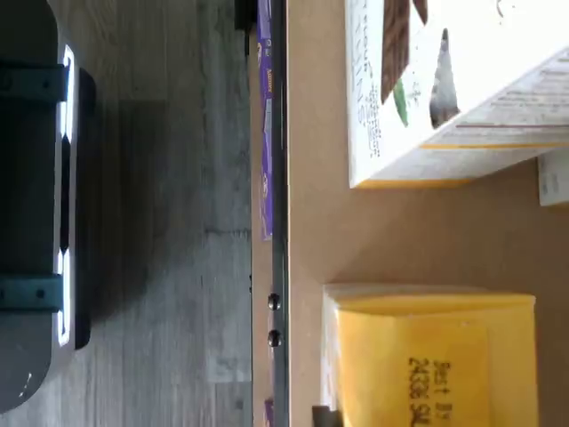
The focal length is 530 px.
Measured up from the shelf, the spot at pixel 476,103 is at 136 millimeters.
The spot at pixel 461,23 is 134 millimeters above the shelf.
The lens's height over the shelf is 247 millimeters.
